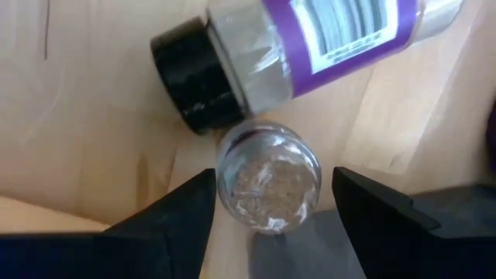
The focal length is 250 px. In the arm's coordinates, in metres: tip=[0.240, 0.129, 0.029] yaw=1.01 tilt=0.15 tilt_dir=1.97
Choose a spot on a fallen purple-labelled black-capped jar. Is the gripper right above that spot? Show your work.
Fallen purple-labelled black-capped jar: at (311, 46)
Going straight down, the gripper lands at: (271, 181)
Gap right in the image: about 0.010 m
Gap up in the image: about 0.054 m
Image right, in the arm's axes = (cos(yaw), sin(yaw)) = (cos(1.01), sin(1.01)) = (0.532, 0.847)
Image up, in the arm's axes = (-sin(yaw), cos(yaw)) = (-0.847, 0.532)
Move = gap right * image right + gap up * image up = 0.010 * (0.532, 0.847) + 0.054 * (-0.847, 0.532) = (-0.040, 0.037) m
New position = tip + move = (0.240, 0.129) + (-0.040, 0.037) = (0.200, 0.166) m
Length of the move = sqrt((-0.040)^2 + 0.037^2) = 0.054 m
Lined up (within 0.02 m)? 0.054 >= 0.02, so no
